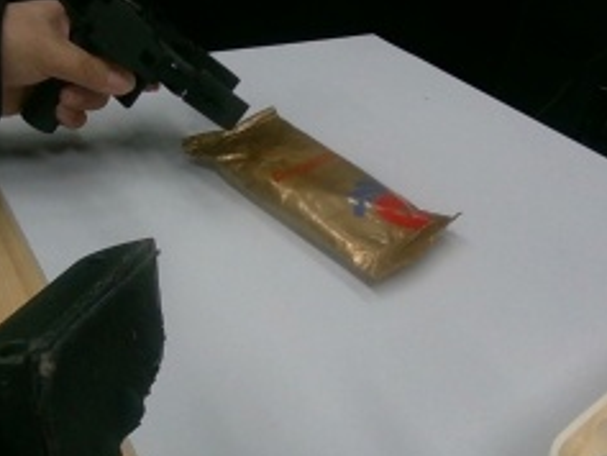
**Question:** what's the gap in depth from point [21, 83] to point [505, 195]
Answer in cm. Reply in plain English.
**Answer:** 7.7 centimeters, approximately.

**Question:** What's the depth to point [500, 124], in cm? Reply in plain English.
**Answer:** Somewhere near 57.0 centimeters.

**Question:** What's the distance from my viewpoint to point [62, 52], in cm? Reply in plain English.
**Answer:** Its depth is about 36.2 centimeters.

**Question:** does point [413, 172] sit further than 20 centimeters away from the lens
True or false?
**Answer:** True.

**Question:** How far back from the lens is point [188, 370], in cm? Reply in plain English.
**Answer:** It's 28.1 centimeters away.

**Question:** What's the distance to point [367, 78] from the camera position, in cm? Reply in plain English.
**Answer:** It's 62.5 centimeters away.

